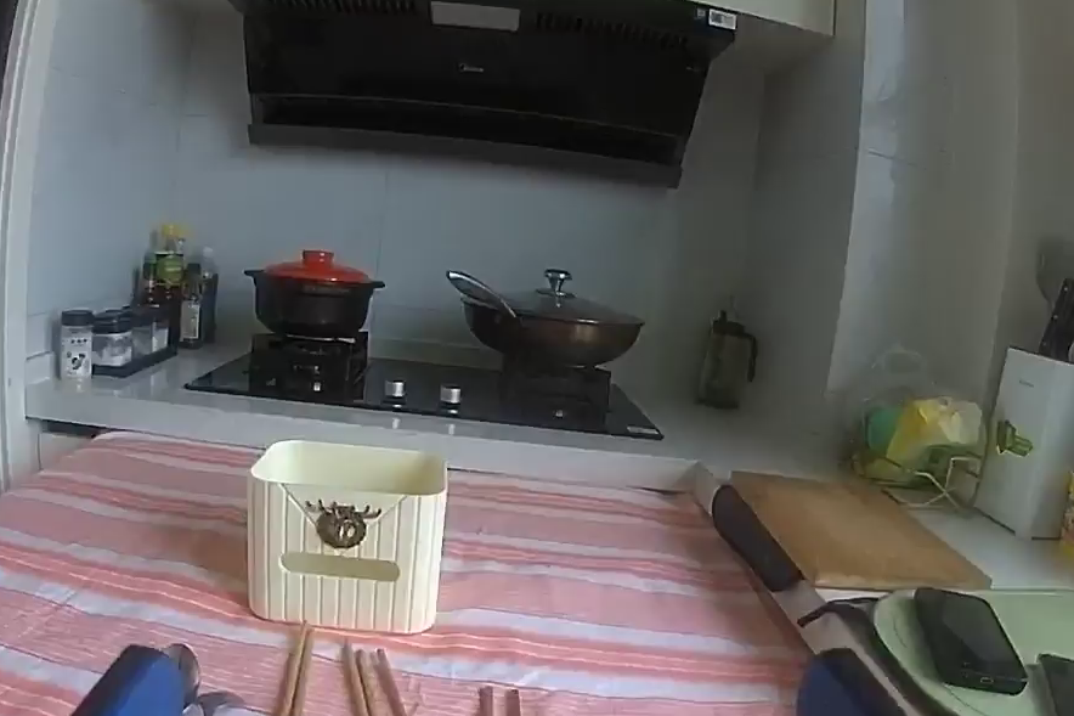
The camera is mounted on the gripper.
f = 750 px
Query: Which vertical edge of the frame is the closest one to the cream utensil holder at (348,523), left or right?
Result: left
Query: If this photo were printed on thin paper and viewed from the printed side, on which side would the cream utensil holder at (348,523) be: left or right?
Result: left
